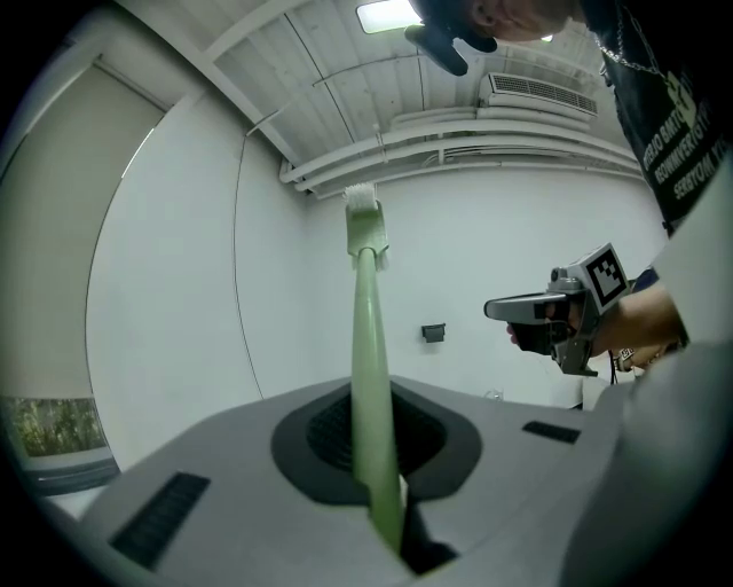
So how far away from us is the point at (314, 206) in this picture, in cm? 189.4 cm.
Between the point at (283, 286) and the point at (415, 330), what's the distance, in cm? 117.2 cm.
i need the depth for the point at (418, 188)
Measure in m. 1.614 m.
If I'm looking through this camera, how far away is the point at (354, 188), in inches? 7.1 in.
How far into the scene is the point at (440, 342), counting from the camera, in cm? 135.3 cm.
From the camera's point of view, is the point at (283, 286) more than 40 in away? Yes.
